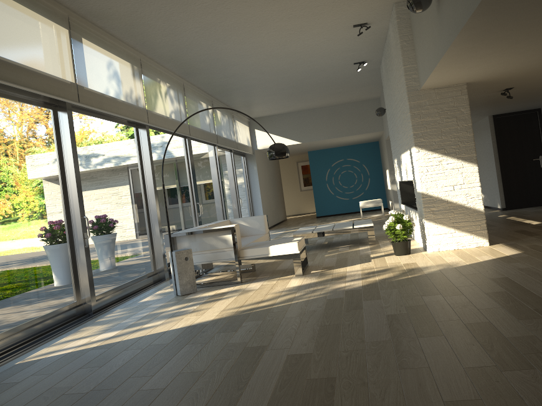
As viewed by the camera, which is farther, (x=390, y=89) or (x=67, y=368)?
(x=390, y=89)

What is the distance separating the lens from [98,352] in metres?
3.89

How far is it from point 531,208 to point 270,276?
22.3 ft

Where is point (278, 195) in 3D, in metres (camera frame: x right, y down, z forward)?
(0.23, -0.26, 18.14)

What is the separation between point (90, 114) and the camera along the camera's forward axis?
597 centimetres

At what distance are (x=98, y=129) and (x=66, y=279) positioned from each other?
1.78m

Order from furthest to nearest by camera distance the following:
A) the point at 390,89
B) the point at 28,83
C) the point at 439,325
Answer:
the point at 390,89
the point at 28,83
the point at 439,325

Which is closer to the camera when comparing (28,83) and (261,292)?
(28,83)

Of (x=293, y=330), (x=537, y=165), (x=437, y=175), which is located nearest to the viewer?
(x=293, y=330)

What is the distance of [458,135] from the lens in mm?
6609

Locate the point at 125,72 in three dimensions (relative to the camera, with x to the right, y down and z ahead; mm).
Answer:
(-1789, -1605, 6703)

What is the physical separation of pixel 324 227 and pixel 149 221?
117 inches

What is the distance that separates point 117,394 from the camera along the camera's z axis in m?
2.92

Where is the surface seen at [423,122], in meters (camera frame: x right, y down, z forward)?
(1.83, -0.96, 6.67)

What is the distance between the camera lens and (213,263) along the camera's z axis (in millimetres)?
6321

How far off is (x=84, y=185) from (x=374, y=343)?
3629 millimetres

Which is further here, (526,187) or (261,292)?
(526,187)

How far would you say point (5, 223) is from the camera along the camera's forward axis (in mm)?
4454

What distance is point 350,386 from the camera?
2612mm

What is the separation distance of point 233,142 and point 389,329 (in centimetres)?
943

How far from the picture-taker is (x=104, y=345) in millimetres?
4049

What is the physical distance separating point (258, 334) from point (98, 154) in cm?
323

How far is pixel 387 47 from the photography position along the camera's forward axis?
837 centimetres
